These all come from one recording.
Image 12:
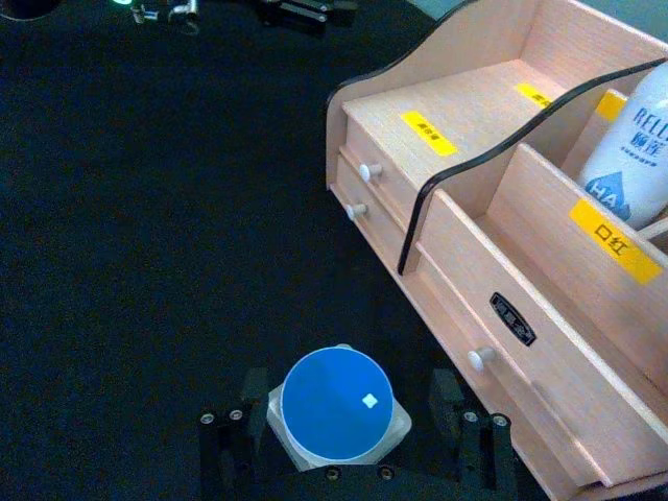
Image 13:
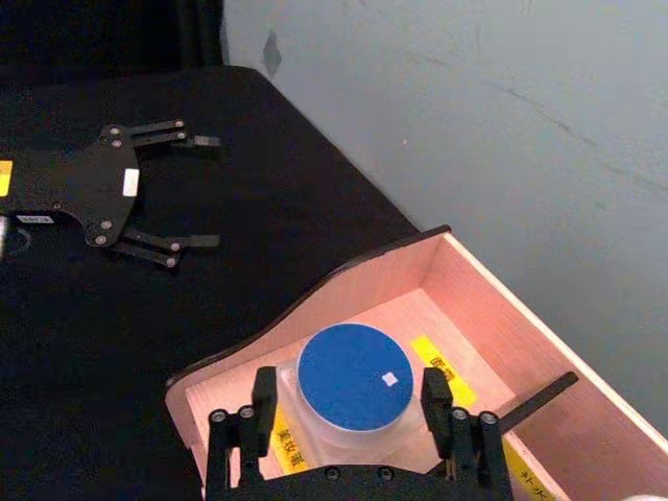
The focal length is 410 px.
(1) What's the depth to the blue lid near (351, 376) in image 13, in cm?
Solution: 18.1 cm
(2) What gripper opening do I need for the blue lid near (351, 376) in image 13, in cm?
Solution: 5.1 cm
